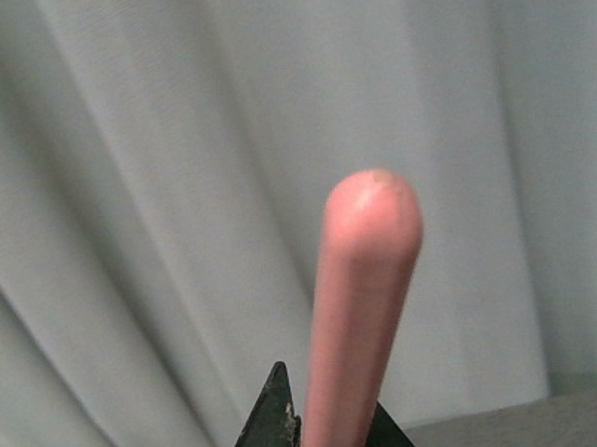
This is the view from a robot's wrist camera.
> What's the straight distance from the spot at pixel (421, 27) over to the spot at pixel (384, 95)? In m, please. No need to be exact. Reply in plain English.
About 0.04 m apart.
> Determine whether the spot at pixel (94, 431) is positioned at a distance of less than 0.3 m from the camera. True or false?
False.
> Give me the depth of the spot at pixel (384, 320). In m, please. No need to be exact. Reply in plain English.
I'd say 0.06 m.
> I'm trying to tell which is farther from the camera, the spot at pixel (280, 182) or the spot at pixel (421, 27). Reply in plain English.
The spot at pixel (280, 182) is deeper.
